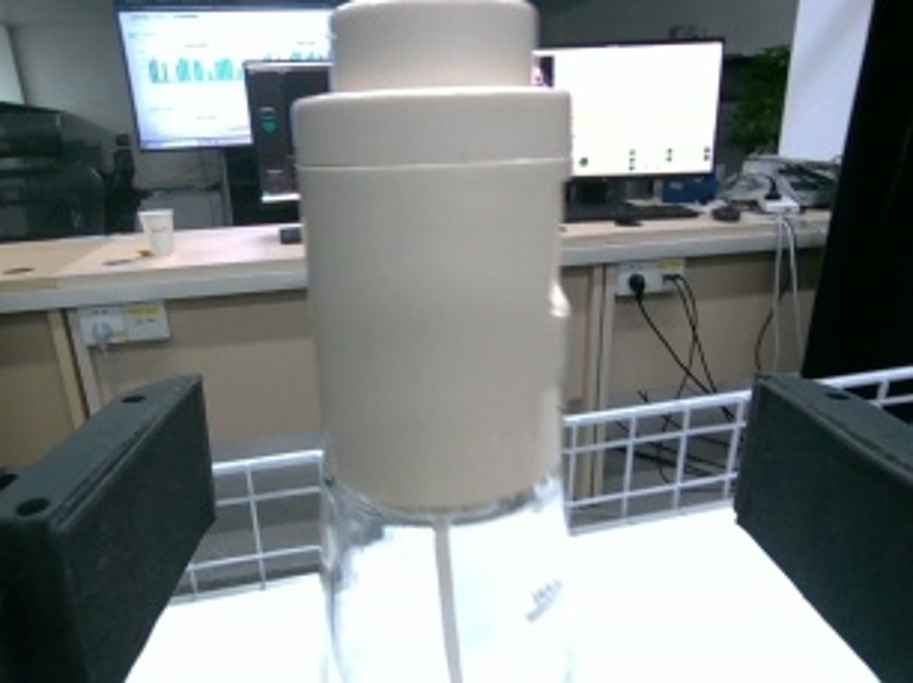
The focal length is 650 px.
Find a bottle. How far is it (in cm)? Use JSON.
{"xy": [434, 135], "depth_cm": 8.5}
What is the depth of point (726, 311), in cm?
159.1
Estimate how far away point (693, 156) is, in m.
1.729
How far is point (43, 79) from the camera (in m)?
3.696
